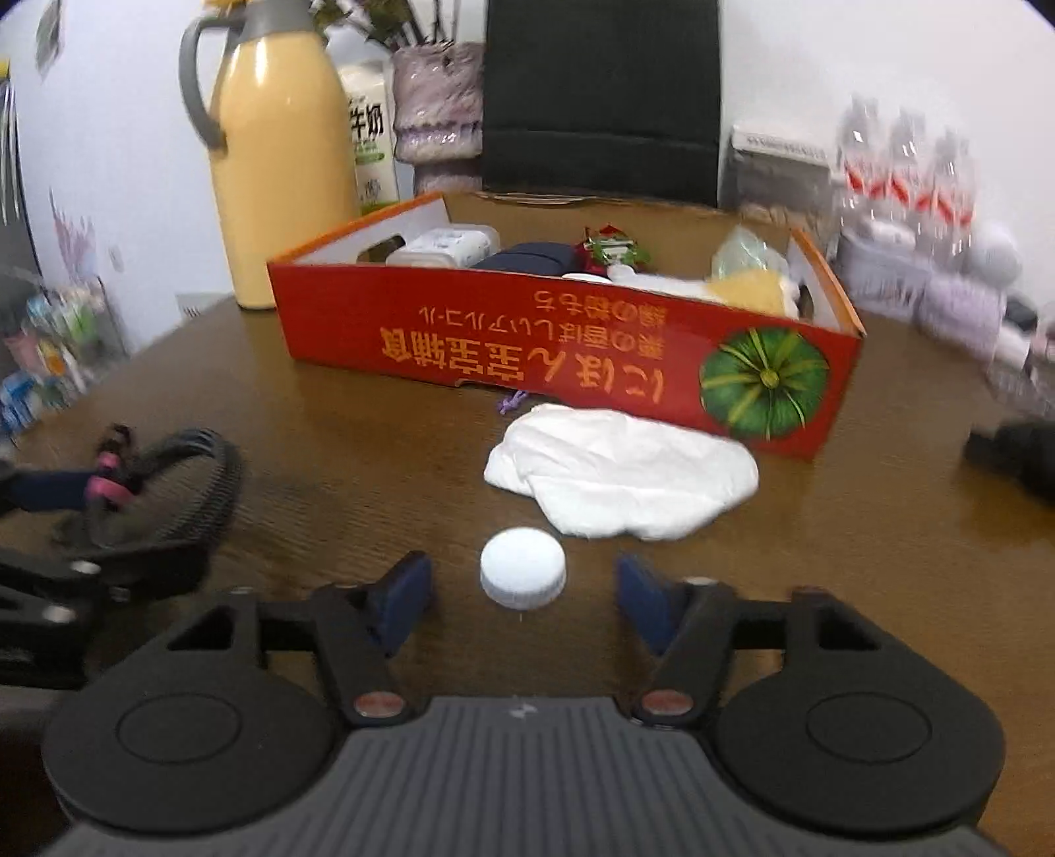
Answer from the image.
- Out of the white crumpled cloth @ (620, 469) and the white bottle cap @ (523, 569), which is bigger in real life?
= white crumpled cloth
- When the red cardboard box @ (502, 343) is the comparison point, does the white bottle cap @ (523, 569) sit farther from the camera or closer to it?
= closer
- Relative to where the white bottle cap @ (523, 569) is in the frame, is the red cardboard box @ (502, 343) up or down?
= up
